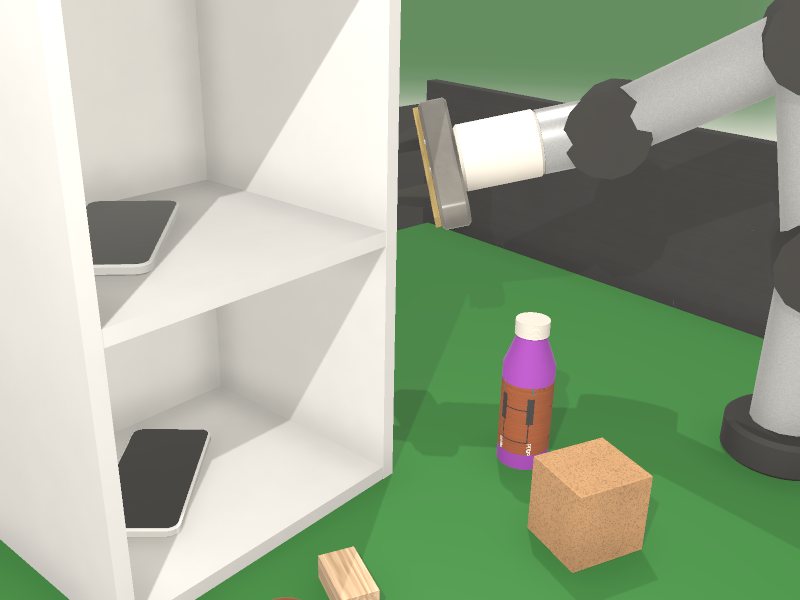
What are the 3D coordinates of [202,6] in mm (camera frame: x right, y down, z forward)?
(-168, -250, 746)

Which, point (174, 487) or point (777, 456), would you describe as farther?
point (777, 456)

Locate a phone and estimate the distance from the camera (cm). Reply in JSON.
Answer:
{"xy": [128, 235], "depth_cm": 63.4}

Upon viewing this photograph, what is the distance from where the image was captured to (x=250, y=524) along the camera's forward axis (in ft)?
2.252

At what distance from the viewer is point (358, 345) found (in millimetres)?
739

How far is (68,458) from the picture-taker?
55.6cm

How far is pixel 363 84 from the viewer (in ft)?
2.142

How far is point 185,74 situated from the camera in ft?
2.502

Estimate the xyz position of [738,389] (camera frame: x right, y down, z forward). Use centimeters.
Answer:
(36.0, 9.5, 93.3)

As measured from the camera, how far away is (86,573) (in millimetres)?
590

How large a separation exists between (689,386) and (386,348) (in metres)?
0.390

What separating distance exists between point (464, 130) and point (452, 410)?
276mm

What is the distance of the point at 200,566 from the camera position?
64.0 centimetres

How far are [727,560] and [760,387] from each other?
0.597ft

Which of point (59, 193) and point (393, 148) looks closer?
point (59, 193)

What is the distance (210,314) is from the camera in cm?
85.8

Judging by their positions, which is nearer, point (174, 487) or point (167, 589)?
point (167, 589)

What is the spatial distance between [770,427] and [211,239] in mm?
517
